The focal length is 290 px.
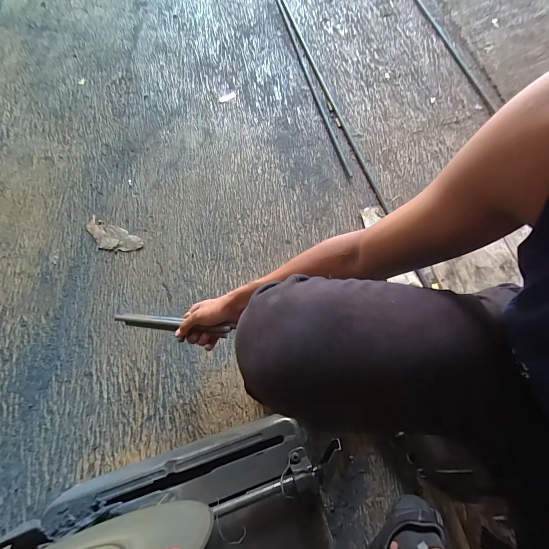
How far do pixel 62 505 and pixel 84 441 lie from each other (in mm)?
111

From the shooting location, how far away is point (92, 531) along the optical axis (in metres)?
0.37

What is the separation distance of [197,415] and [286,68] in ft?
3.62

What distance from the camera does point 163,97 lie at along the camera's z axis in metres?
0.92

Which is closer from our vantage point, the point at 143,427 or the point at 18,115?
the point at 143,427

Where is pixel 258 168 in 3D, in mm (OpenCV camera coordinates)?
(-46, -304, 833)

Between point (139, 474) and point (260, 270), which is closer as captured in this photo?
point (139, 474)

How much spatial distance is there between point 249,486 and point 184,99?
1.05 meters

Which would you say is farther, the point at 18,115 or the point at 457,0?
the point at 457,0

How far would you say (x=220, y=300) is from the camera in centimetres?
52.2

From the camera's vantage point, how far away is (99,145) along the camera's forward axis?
2.741ft

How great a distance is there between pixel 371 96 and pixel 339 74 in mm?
144

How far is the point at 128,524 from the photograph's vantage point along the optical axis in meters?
0.36

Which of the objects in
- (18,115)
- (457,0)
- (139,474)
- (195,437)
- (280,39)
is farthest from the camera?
(457,0)

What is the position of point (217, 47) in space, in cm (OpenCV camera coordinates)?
(-20.3, -80.3, 102.0)

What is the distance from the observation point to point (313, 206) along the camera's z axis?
793 mm

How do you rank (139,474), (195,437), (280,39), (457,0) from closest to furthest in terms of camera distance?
1. (139,474)
2. (195,437)
3. (280,39)
4. (457,0)

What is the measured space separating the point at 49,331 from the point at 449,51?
1560 mm

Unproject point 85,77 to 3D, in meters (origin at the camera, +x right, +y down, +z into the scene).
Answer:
(-0.609, -0.637, 0.933)

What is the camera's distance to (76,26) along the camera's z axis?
1.03 metres

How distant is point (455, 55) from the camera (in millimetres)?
1076

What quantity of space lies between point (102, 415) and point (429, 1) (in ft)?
5.81

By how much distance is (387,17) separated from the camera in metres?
1.15
